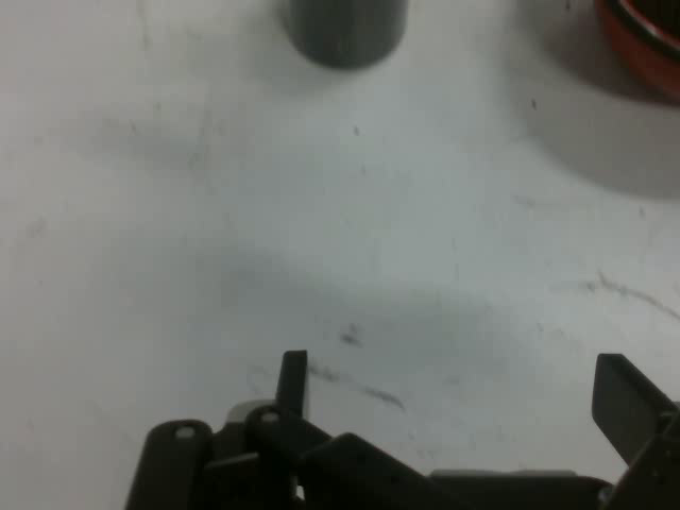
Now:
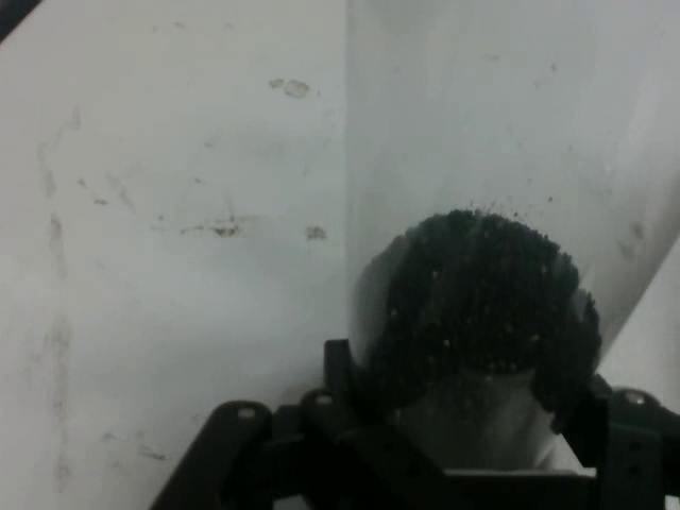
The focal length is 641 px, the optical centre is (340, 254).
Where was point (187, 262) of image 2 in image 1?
out of view
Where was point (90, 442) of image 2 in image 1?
[158, 31]
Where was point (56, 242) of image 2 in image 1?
out of view
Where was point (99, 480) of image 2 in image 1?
[165, 49]
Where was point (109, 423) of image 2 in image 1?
[168, 23]
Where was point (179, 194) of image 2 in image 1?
out of view
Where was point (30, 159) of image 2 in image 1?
out of view
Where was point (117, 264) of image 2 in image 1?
out of view
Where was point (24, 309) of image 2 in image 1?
out of view
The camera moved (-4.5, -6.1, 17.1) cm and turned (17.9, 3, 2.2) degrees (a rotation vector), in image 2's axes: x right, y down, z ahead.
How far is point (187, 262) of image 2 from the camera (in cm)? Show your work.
Same point in image 1: out of view, so can't triangulate
Depth ≈ 24.2 cm
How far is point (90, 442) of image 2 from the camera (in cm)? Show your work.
Same point in image 1: (158, 31)
Lens distortion: small
Corrected for the turn = (158, 31) rotated by (-17.9, -3, -2.2) degrees = (128, 245)
Shift in y = 245 - 442 = -197 px
Pixels from centre = 245 - 254 = -9 px
Depth = (focal length × move down - pixels from centre × move ahead) / shift = (641 × (-6.1) - (-9) × 17.1) / (-197) = (-3910.1 - (-153.9)) / (-197) = -3756.2 / (-197) = 19.1 cm
